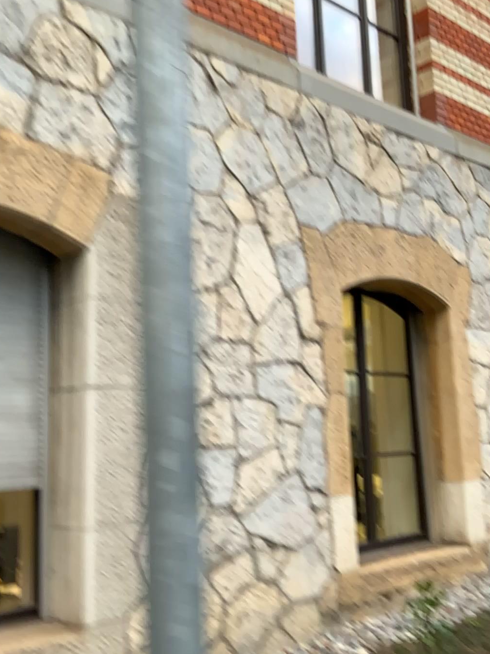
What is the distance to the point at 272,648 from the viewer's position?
4.38 metres

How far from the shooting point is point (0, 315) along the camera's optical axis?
13.0ft

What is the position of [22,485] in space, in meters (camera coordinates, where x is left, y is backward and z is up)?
(1.10, -3.91, -0.78)

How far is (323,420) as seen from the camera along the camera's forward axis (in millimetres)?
4939

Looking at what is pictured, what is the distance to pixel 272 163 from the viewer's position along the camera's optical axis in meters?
4.96

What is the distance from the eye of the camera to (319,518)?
4.80m

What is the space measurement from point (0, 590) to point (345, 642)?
6.31 ft

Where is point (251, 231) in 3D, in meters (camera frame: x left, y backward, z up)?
(-0.04, -4.69, 0.57)

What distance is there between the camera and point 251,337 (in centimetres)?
456

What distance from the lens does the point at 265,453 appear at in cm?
456

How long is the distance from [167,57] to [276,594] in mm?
3914

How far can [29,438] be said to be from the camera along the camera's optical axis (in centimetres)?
398

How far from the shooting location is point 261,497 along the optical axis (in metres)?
4.52

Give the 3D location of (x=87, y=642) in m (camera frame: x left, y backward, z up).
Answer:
(0.71, -3.58, -1.42)
